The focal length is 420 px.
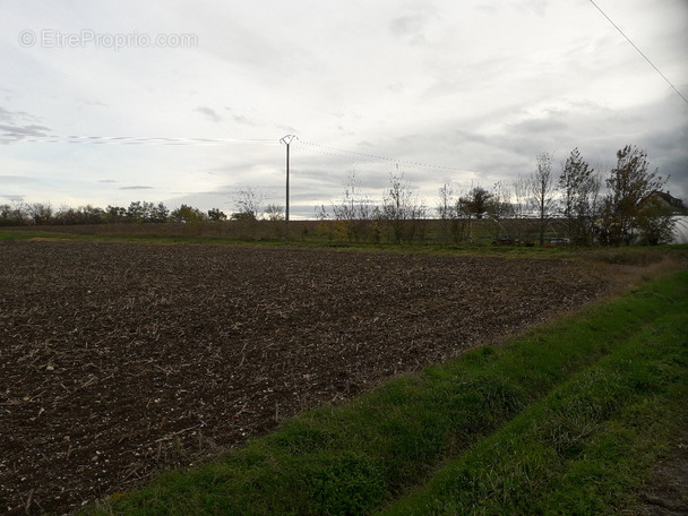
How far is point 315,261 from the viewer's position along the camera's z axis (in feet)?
77.3

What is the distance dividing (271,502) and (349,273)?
48.8 ft

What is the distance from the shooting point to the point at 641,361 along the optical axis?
698cm

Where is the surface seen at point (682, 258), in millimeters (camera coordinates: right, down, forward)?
(17388, 29, 21547)

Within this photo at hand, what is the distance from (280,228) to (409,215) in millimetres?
13613

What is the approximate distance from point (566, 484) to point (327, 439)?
94.1 inches

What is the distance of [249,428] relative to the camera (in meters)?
4.89

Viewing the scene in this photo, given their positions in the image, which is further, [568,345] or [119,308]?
[119,308]

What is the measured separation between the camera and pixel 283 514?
12.4 feet

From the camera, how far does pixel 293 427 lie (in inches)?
188

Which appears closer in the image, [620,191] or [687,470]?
[687,470]

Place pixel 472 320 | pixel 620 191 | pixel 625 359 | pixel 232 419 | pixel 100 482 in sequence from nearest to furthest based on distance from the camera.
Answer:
1. pixel 100 482
2. pixel 232 419
3. pixel 625 359
4. pixel 472 320
5. pixel 620 191

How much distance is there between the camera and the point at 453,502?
3842 mm

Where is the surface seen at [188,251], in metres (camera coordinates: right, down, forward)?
(-11.36, -0.45, 30.66)

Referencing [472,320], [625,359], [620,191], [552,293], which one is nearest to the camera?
[625,359]

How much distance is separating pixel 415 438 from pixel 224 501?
233 cm

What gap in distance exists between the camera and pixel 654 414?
5.16 m

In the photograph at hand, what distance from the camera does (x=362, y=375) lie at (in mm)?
6535

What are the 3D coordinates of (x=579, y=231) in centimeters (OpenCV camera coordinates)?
(1835, -207, 3266)

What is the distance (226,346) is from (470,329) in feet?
16.9

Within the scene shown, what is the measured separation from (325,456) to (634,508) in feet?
9.18

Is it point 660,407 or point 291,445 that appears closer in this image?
point 291,445

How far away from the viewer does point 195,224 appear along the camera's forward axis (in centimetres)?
4894
